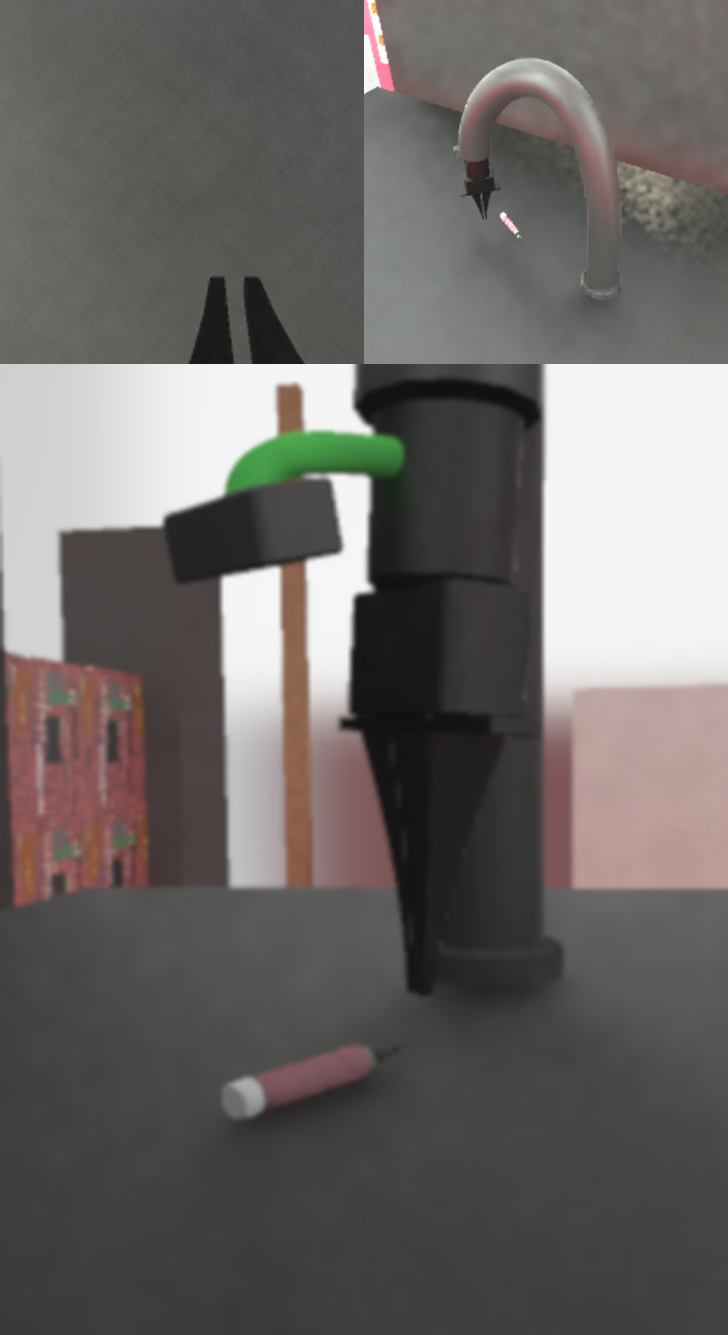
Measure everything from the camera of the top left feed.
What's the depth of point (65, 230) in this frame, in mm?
Roughly 212 millimeters

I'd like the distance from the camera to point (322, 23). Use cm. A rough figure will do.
Roughly 20 centimeters

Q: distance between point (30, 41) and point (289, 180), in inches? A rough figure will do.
Roughly 3 inches

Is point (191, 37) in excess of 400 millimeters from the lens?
No

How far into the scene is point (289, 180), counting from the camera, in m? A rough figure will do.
Roughly 0.21 meters

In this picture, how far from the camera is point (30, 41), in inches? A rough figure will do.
Roughly 8 inches

